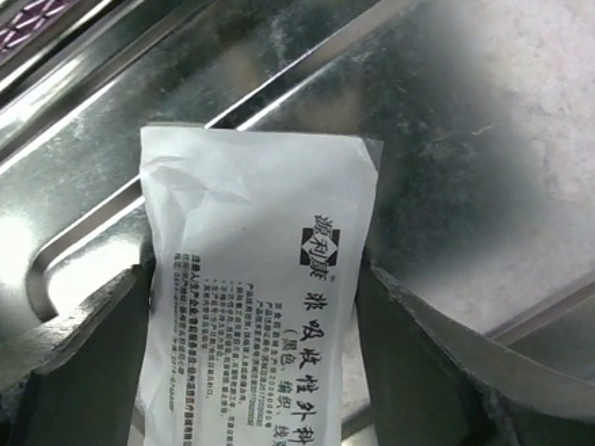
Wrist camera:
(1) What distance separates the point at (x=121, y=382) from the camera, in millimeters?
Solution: 118 mm
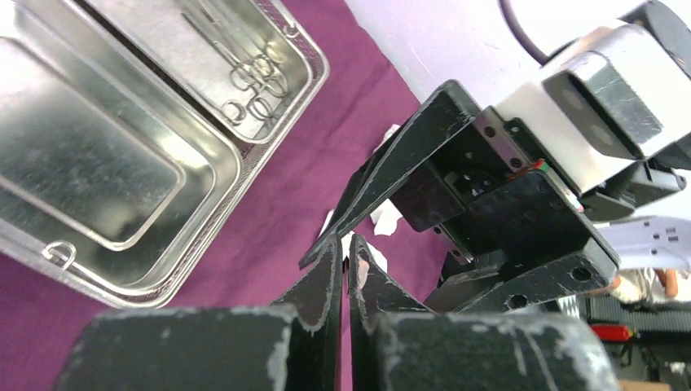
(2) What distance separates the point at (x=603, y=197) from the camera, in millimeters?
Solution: 228 mm
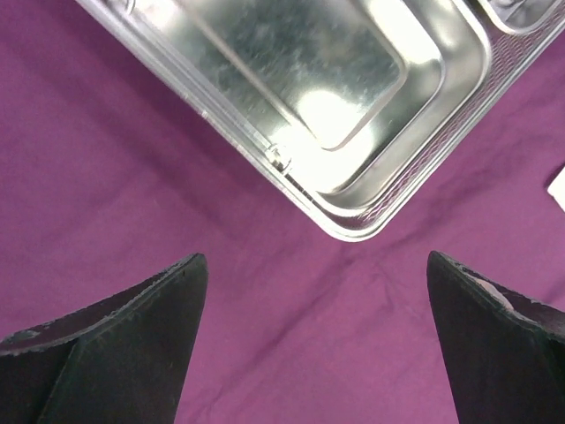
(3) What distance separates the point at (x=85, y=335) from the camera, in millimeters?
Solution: 79 mm
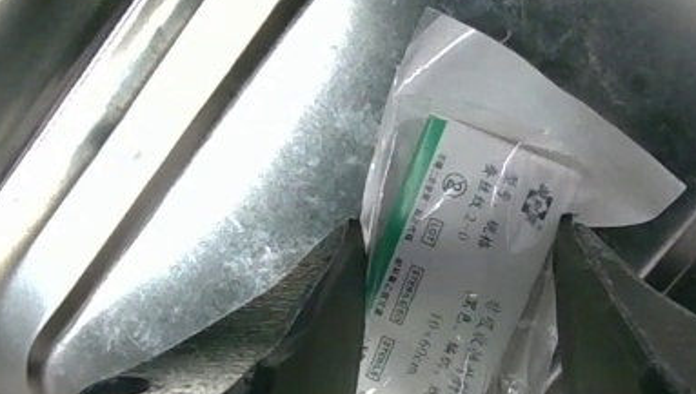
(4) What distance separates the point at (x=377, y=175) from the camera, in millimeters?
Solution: 143 mm
